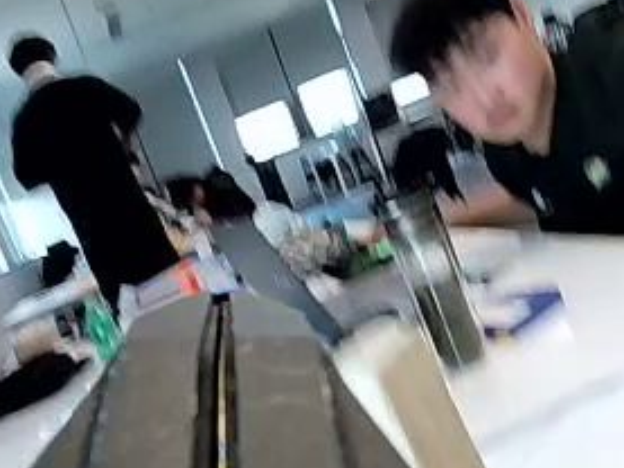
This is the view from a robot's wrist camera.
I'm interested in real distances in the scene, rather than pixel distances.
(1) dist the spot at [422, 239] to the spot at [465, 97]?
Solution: ~12.6 inches.
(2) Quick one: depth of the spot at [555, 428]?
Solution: ~22.9 inches.
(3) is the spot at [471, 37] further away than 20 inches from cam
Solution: Yes.
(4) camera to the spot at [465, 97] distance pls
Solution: ~39.0 inches.
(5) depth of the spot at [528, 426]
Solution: ~23.6 inches.
